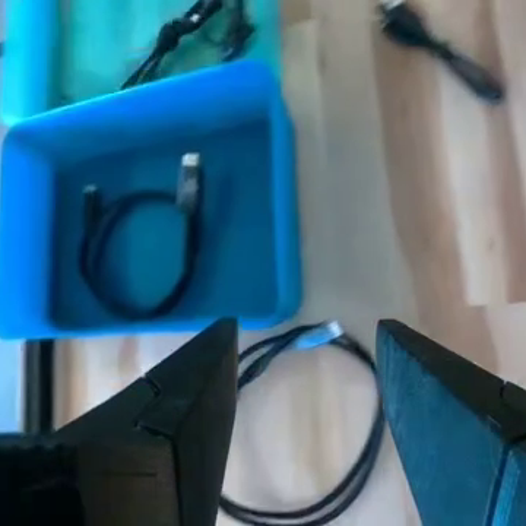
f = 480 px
Query: The blue bin at (x=111, y=140), left or right of the fingertips, and how much (centimetres)? No need to be exact.
Result: Left: 15cm.
Query: Forward gap along the gripper's axis between gripper tips and the blue bin at (x=111, y=140) (centimetres)? No need to be exact.
Result: 35cm.
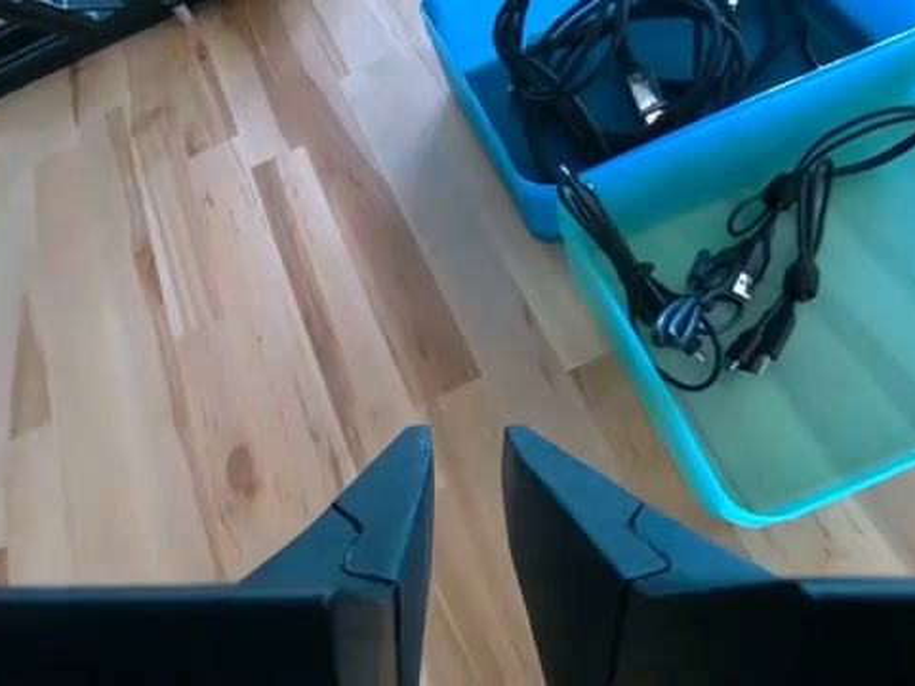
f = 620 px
Query: The teal bin at (x=885, y=391), left or right of the fingertips, and how much (centimetres)? No need to be exact.
Result: Right: 23cm.
Query: Forward gap along the gripper's axis between gripper tips and the teal bin at (x=885, y=391) (centimetres)? No need to be exact.
Result: 19cm.
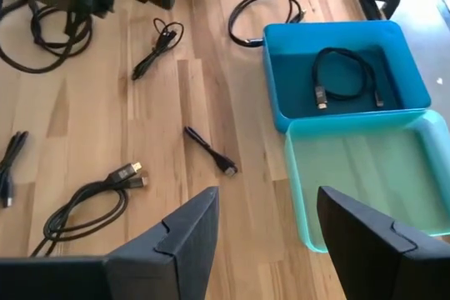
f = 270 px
Query: The connector at (x=320, y=92), left or right of the fingertips, and how much (centimetres)? No need to be exact.
Result: Right: 12cm.
Query: Forward gap along the gripper's axis between gripper tips and the light teal bin at (x=381, y=155) (centimetres)? No need to be exact.
Result: 34cm.
